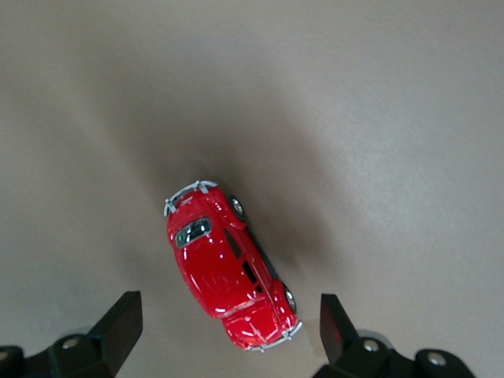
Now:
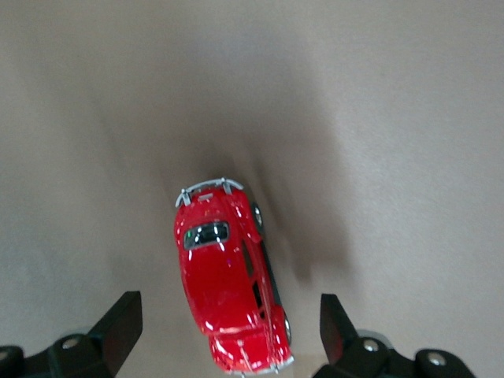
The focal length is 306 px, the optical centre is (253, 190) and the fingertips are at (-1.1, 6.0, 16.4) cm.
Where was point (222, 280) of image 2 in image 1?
[217, 268]
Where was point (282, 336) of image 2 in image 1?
[284, 306]
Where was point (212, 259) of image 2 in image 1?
[204, 251]
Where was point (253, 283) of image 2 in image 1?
[243, 262]
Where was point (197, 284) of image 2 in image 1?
[195, 276]
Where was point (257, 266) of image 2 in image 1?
[245, 248]
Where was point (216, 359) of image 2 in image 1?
[233, 340]
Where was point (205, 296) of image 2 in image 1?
[206, 285]
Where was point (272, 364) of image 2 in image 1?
[283, 332]
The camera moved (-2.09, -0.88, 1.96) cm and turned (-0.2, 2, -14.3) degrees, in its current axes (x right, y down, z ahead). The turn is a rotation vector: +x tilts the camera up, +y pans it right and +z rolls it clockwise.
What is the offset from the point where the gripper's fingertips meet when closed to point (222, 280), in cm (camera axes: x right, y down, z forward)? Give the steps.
In image 1: (217, 268)
Lens distortion: small
With the camera's turn undone = (217, 268) rotated by (0.2, -2, 14.3) degrees = (188, 255)
Shift in x = 188 − 222 = -34 px
Pixels from centre = 188 − 253 = -65 px
Depth = (focal length × move right − pixels from centre × move ahead) / shift = (306 × (-2.09) − (-65) × 1.96) / (-34) = (-639.54 − (-127.4)) / (-34) = -512.14 / (-34) = 15.1 cm
Right of the camera = (x − centre x) × depth / focal length = (222 − 253) × 15.1 / 306 = -1.5 cm
Down from the camera = (y − centre y) × depth / focal length = (280 − 190) × 15.1 / 306 = 4.4 cm
Offset = (right, down, depth) − fingertips = (-1.5, 4.4, 15.1) − (-1.1, 6.0, 16.4) = (-0.4, -1.6, -1.3) cm
Between the fingers? maybe
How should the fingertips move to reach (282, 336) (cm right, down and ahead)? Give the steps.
In image 1: (284, 306)
Lens distortion: small
With the camera's turn undone = (284, 306) rotated by (0.2, -2, 14.3) degrees = (244, 307)
Shift in x = 244 − 282 = -38 px
Pixels from centre = 244 − 253 = -9 px
Depth = (focal length × move right − pixels from centre × move ahead) / shift = (306 × (-2.09) − (-9) × 1.96) / (-38) = (-639.54 − (-17.64)) / (-38) = -621.9 / (-38) = 16.4 cm
Right of the camera = (x − centre x) × depth / focal length = (282 − 253) × 16.4 / 306 = 1.6 cm
Down from the camera = (y − centre y) × depth / focal length = (336 − 190) × 16.4 / 306 = 7.8 cm
Offset = (right, down, depth) − fingertips = (1.6, 7.8, 16.4) − (-1.1, 6.0, 16.4) = (2.7, 1.8, 0.0) cm
Between the fingers? no
